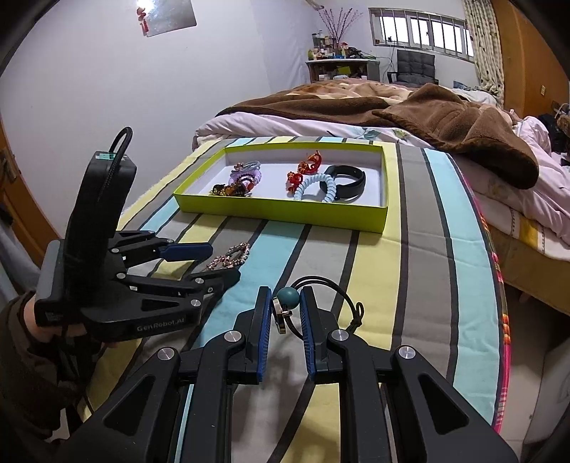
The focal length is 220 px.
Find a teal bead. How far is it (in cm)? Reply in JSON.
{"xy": [288, 296], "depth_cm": 11.4}
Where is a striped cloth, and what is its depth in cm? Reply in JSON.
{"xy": [426, 280], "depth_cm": 16.1}
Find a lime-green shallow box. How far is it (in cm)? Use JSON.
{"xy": [270, 201], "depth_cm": 22.9}
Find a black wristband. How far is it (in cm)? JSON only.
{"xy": [351, 190], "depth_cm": 24.3}
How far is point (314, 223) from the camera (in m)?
0.232
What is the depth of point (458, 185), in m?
0.233
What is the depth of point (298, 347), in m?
0.147
